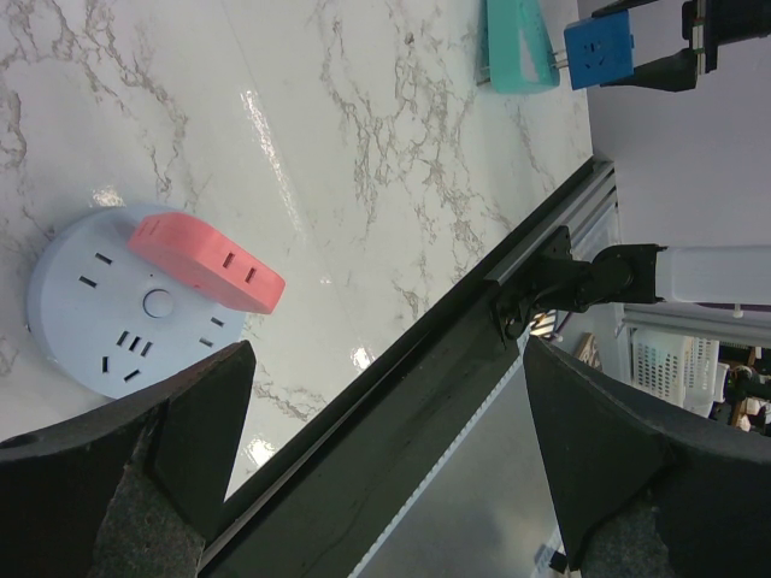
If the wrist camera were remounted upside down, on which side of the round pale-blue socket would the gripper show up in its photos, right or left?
left
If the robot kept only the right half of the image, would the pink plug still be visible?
no
